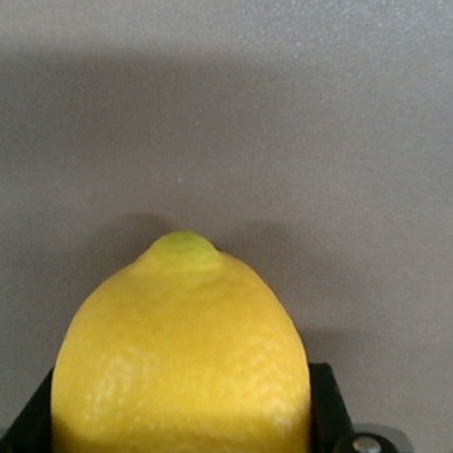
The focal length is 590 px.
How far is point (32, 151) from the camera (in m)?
0.159
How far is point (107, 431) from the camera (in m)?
0.115
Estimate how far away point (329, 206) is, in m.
0.162
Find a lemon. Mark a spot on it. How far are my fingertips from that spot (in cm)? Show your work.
Where the fingertips would meet: at (190, 390), depth ≈ 16.4 cm
Lemon: at (180, 394), depth ≈ 11.4 cm
Ahead = object depth − fingertip depth = 11.4 − 16.4 = -5.0 cm
Right of the fingertips ≈ 0.1 cm
Down from the fingertips ≈ -1.7 cm
Total distance = √(ahead² + right² + down²) = √((-5.0)² + 0.1² + (-1.7)²) = 5.3 cm
